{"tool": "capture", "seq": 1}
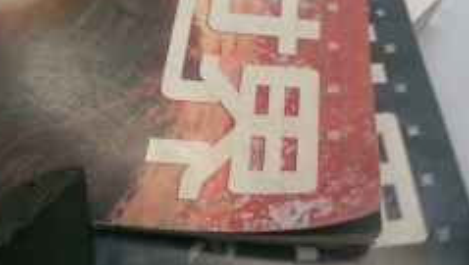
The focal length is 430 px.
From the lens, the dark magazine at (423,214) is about 98mm away.
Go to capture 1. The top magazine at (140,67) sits 115mm from the camera.
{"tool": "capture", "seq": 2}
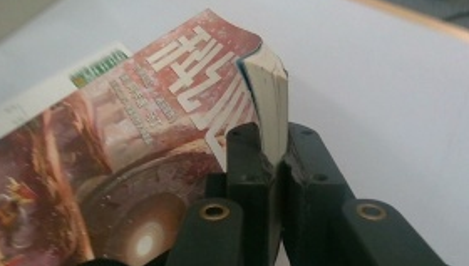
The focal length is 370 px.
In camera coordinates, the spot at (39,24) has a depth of 356mm.
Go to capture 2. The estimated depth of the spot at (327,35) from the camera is 330mm.
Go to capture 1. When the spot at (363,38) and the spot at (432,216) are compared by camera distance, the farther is the spot at (363,38).
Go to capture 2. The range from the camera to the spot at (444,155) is 253mm.
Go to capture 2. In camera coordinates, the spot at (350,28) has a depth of 335mm.
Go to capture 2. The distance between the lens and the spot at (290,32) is 334mm.
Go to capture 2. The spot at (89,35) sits 342mm from the camera.
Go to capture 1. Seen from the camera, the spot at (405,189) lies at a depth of 102mm.
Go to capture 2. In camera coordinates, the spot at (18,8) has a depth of 345mm.
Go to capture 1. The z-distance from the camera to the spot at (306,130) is 105mm.
